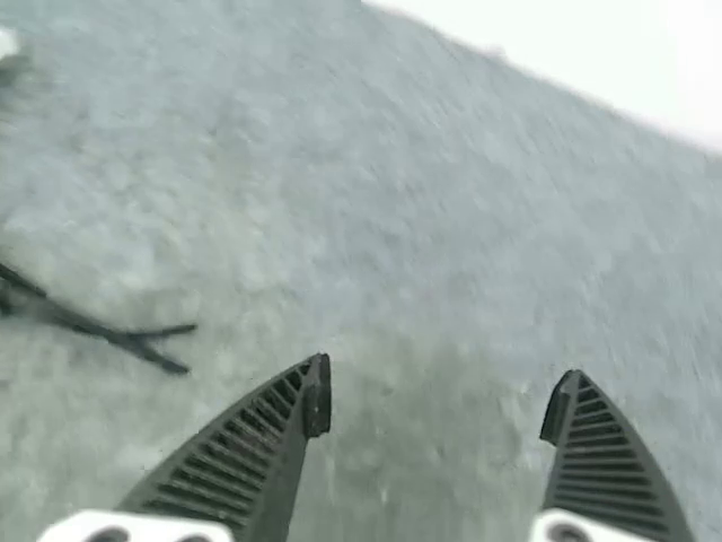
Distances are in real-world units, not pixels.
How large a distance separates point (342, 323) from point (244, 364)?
5.0cm

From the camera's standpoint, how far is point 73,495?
0.584 feet

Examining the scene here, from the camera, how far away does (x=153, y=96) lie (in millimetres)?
268

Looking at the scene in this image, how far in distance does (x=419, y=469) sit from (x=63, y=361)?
15.2 centimetres

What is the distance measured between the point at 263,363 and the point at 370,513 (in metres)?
0.08

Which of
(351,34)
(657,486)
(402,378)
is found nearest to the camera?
(657,486)

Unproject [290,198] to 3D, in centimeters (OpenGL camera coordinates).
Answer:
(-4.3, 3.9, -26.8)

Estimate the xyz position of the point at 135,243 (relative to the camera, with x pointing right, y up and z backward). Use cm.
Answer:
(-10.5, 1.3, -22.8)

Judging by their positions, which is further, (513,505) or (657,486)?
(513,505)

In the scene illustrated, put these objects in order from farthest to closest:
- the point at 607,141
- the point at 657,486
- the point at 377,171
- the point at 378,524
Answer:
1. the point at 607,141
2. the point at 377,171
3. the point at 378,524
4. the point at 657,486

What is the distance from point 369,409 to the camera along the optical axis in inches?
9.04

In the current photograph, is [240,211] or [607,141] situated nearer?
[240,211]

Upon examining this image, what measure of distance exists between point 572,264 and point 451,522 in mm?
179

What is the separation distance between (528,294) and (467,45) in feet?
0.71

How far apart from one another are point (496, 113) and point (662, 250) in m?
0.15

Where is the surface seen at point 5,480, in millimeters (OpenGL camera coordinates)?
(-126, -71, -173)

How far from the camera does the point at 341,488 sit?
0.21 m

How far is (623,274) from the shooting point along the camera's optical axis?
338 mm

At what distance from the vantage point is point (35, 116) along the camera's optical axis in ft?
0.79

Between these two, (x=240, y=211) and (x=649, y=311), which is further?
(x=649, y=311)

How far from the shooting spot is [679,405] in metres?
0.30

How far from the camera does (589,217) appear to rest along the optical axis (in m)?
0.35

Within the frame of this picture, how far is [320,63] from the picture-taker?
0.33 m
